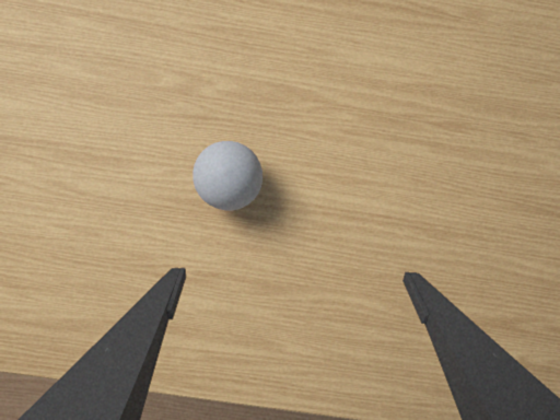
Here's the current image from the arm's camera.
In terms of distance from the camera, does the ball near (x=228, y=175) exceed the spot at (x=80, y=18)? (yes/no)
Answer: no
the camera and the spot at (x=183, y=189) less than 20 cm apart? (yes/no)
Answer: no
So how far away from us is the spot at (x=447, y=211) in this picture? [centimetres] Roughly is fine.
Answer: Approximately 35 cm.
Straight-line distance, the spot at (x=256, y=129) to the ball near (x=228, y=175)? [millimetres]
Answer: 81 mm
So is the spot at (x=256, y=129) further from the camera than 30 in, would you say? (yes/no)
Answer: no
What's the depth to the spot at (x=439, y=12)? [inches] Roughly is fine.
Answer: Estimated at 14 in.
